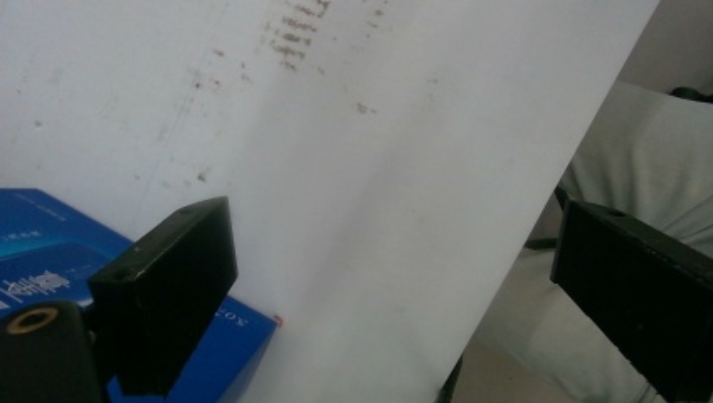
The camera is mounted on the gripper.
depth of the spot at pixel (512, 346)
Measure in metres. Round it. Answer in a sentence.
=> The depth of the spot at pixel (512, 346) is 0.42 m.
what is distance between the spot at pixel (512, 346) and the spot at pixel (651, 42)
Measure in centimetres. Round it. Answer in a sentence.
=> The spot at pixel (651, 42) lies at a distance from the spot at pixel (512, 346) of about 90 cm.
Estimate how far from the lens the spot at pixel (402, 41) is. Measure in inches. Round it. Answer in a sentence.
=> Relative to the camera, the spot at pixel (402, 41) sits at a depth of 11 in.
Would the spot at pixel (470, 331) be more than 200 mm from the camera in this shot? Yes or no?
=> yes
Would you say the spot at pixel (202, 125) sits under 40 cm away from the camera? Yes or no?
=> yes
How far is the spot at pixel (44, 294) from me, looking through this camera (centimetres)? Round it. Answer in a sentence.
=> The spot at pixel (44, 294) lies at roughly 21 cm from the camera.
